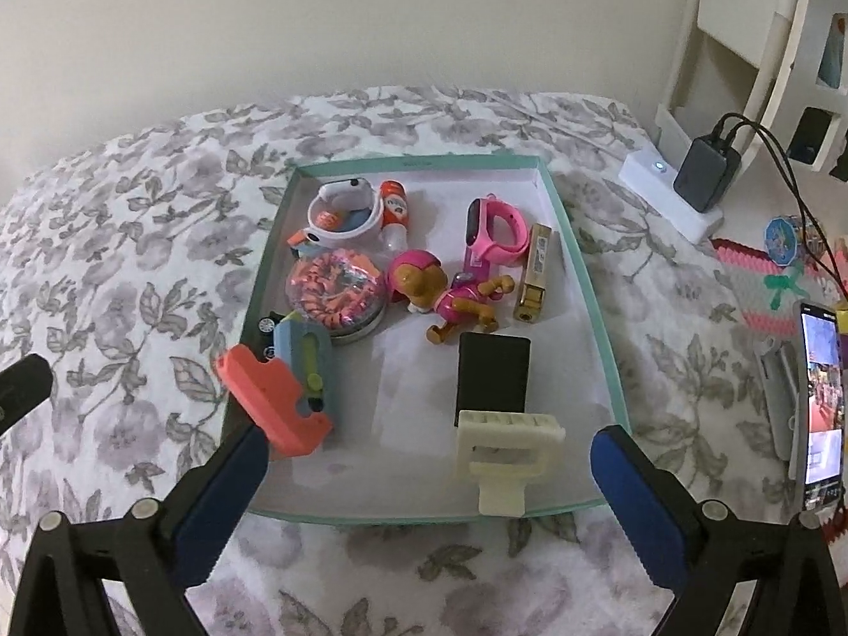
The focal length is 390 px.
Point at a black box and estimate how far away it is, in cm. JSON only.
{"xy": [493, 379], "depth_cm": 21.7}
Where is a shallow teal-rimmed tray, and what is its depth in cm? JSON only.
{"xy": [587, 296], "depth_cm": 25.5}
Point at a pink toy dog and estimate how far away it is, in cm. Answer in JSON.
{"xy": [452, 296], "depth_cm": 25.0}
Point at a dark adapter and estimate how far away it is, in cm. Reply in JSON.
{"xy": [700, 175], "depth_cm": 28.0}
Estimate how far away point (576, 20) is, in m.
0.408
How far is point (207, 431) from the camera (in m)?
0.230
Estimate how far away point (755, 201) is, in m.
0.303
